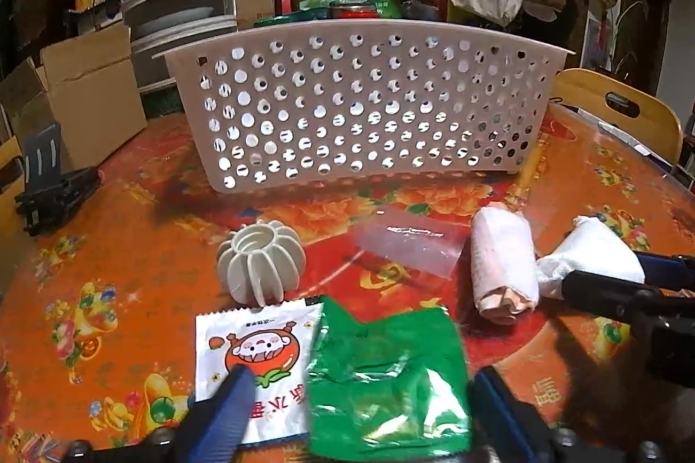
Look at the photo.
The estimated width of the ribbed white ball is 43 mm.
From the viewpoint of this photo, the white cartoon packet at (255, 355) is 129 mm away.
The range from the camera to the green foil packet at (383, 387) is 107 mm.
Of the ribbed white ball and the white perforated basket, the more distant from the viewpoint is the white perforated basket.
